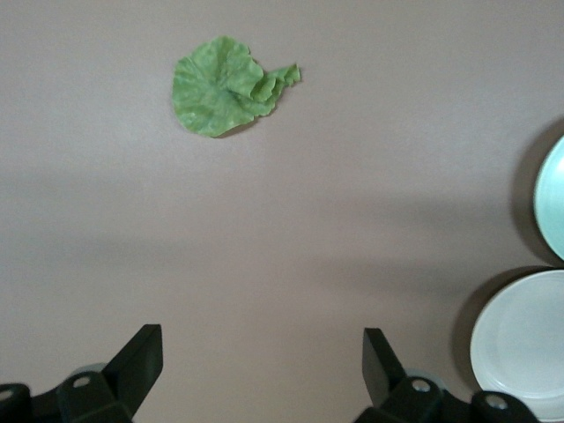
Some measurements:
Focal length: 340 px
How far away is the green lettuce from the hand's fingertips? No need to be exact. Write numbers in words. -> Thirty-two centimetres.
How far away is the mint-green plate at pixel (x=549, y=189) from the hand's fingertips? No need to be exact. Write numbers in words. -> Forty-one centimetres.
